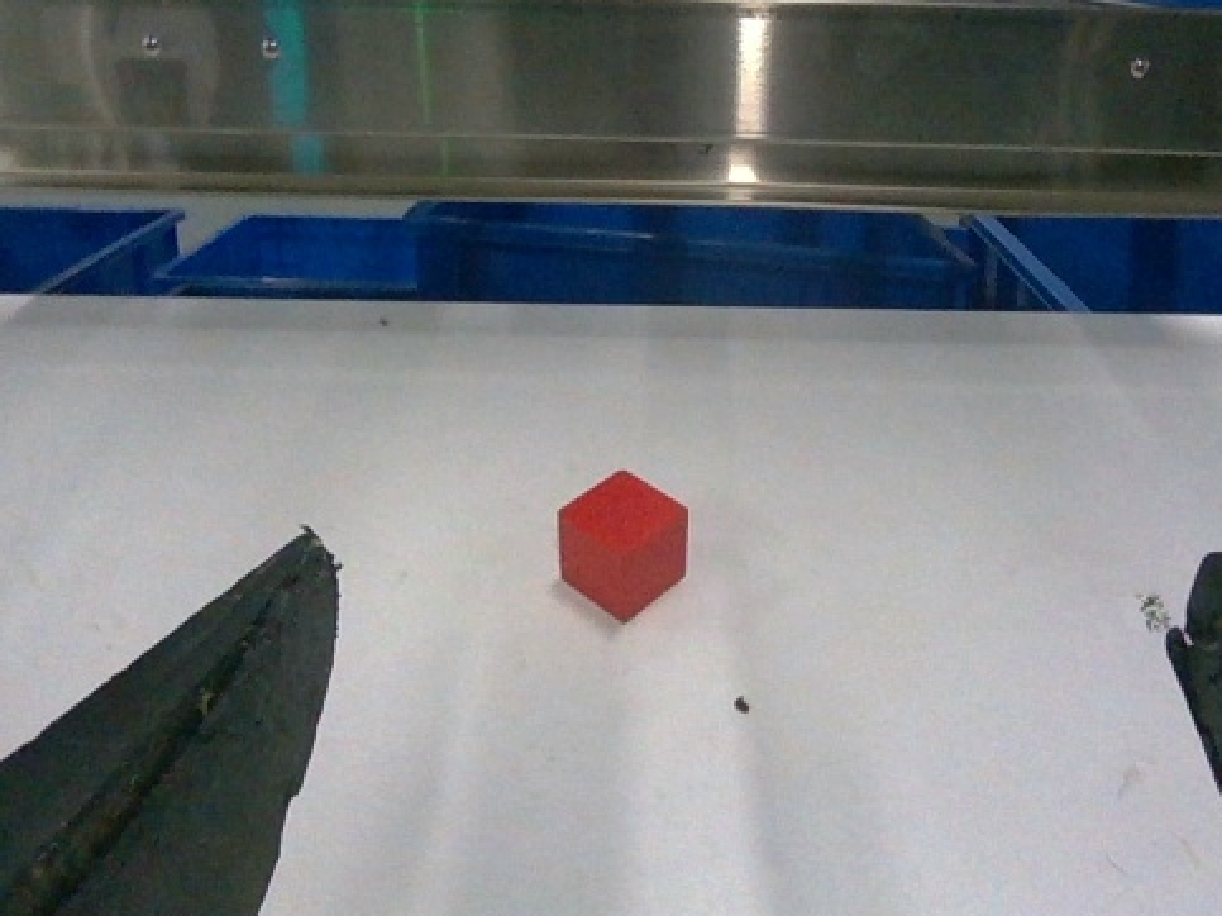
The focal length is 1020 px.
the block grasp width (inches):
2.0
